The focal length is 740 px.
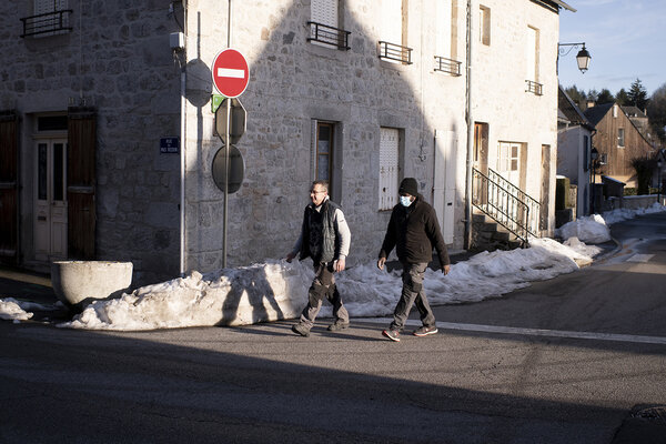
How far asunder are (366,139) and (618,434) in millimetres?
9769

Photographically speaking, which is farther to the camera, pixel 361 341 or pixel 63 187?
pixel 63 187

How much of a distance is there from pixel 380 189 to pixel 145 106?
17.8 ft

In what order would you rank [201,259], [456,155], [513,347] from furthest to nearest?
[456,155], [201,259], [513,347]

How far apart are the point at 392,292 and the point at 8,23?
8.33 m

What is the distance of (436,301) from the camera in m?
10.6

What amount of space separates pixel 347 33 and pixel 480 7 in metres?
6.56

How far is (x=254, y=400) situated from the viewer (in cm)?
554

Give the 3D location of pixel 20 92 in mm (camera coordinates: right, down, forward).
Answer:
(-5458, -2259, 12898)

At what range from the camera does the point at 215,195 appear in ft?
35.6

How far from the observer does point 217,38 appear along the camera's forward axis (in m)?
10.8

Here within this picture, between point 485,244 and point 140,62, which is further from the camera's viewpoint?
point 485,244

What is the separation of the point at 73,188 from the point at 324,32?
5.03 metres

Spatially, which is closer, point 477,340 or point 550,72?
point 477,340

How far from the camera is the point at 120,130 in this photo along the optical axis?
37.1ft

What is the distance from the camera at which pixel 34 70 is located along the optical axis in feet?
41.4

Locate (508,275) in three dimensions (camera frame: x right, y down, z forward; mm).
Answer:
(3135, 959, 13156)

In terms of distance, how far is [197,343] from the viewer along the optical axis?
7.47 meters

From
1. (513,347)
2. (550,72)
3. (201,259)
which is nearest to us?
(513,347)

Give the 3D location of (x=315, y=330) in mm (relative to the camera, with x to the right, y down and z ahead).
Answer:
(-195, 1225, 8359)

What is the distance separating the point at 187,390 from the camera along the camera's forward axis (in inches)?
227

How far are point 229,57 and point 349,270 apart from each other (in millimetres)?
4148

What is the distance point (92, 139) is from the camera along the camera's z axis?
38.0ft
